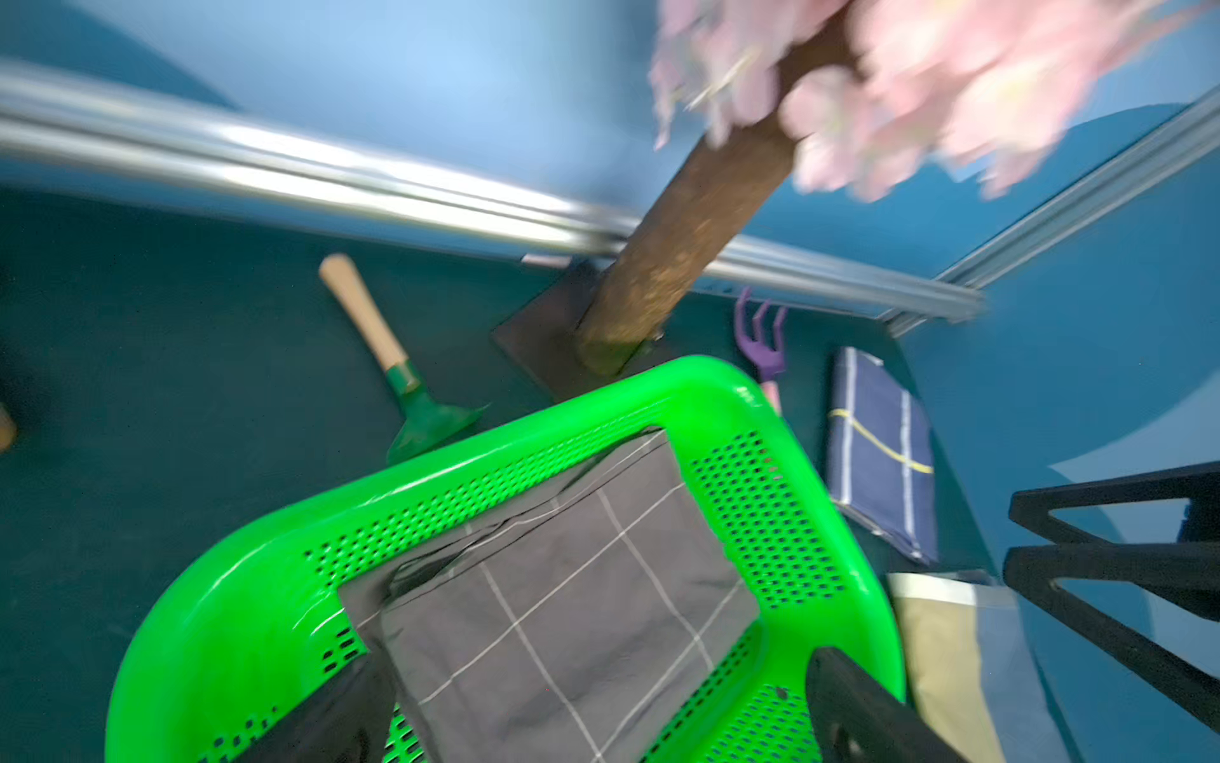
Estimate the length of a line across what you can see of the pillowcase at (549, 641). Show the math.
Actual size: about 22.6 cm
Edges: (406, 720), (724, 547)
Size in the image = sqrt((724 - 406)^2 + (720 - 547)^2) = 362 px
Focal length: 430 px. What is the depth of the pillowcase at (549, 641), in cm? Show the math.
Depth = focal length * actual size / size in the image = 430 * 22.6 / 362 = 26.8 cm
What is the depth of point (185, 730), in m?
0.146
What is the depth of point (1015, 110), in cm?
13.8
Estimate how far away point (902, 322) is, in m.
0.616
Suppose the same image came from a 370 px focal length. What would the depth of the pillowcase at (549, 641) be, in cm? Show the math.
Depth = focal length * actual size / size in the image = 370 * 22.6 / 362 = 23.1 cm
